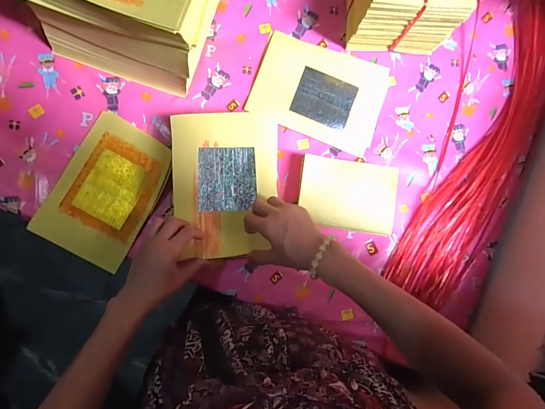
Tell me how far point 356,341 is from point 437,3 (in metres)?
0.556

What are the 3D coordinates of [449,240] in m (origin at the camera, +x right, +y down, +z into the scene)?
(0.321, 0.066, 0.596)

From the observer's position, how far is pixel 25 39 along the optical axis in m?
0.541

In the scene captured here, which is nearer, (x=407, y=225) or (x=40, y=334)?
(x=407, y=225)

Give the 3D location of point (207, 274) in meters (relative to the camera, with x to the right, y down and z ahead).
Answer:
(-0.111, 0.120, 0.559)

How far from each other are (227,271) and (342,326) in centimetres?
22.7

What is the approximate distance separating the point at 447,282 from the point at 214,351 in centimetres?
43.0

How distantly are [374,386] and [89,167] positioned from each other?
52.2 cm

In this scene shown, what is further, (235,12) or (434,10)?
(235,12)

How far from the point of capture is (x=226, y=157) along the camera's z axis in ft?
1.699

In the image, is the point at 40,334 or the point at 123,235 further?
the point at 40,334

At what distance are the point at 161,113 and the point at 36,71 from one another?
0.209 m

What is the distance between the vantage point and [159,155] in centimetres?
55.2

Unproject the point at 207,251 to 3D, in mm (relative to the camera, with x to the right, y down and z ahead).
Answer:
(-101, 72, 508)

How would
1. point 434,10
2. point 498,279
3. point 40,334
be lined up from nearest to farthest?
point 434,10 → point 498,279 → point 40,334

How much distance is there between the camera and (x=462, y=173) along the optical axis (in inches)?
23.91

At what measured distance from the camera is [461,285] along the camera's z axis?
0.598 m

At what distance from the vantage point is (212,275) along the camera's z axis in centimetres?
56.0

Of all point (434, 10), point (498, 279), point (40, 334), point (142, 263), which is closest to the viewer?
point (142, 263)

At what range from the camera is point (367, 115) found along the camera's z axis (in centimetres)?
60.0

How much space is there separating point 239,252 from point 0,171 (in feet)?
1.350

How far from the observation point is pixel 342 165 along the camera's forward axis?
56.5 centimetres

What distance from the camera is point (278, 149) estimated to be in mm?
581
